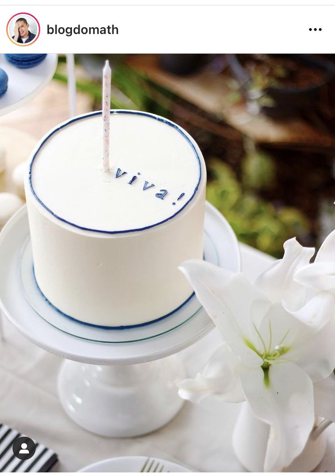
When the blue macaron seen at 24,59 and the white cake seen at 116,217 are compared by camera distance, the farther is the blue macaron.
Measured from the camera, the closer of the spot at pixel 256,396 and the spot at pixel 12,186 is the spot at pixel 256,396.
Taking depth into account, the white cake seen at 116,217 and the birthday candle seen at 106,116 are eight centimetres apart.
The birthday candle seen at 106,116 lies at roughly seventy-four centimetres from the camera.
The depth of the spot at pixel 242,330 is seventy-one centimetres.
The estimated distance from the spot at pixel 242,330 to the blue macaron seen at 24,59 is thirty-seven centimetres.
